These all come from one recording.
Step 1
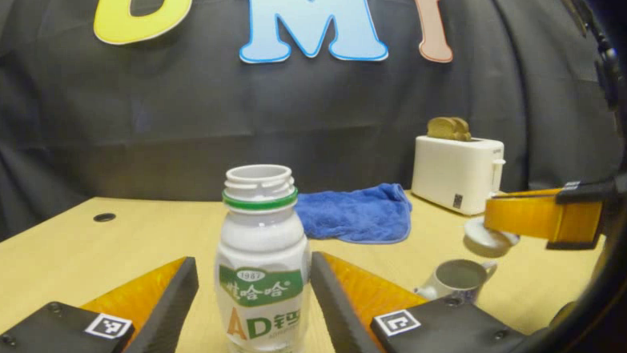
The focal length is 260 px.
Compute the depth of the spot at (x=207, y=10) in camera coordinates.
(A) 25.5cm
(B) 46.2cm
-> B
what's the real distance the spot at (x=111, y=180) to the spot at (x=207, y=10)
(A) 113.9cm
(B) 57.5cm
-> B
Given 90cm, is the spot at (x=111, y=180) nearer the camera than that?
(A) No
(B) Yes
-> B
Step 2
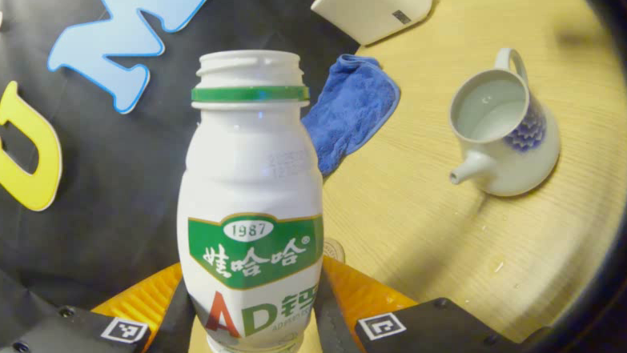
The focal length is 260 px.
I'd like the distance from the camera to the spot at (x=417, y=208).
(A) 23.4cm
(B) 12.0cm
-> A
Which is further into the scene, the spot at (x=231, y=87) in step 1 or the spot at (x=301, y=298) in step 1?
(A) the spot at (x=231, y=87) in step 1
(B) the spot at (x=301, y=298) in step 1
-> A
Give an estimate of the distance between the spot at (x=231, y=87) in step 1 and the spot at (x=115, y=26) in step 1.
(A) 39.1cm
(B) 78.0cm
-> A
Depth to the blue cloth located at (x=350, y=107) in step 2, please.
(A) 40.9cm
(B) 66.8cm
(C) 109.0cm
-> A
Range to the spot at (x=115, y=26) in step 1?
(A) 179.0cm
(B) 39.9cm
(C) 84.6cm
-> B
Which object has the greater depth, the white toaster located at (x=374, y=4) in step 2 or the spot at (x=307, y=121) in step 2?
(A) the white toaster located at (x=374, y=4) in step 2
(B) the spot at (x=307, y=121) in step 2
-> B
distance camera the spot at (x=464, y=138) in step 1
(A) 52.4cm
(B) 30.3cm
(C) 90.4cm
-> A
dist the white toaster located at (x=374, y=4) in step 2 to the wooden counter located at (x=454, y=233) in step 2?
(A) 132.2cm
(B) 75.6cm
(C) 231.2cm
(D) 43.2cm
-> D
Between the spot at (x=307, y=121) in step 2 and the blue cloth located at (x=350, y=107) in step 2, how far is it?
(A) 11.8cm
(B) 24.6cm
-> A
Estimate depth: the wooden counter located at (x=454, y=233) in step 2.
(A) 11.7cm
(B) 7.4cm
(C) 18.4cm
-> C
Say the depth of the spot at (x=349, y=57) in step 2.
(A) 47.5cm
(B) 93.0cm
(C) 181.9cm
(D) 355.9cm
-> A
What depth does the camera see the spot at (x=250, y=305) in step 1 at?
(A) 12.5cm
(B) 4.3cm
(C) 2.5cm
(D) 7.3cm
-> A
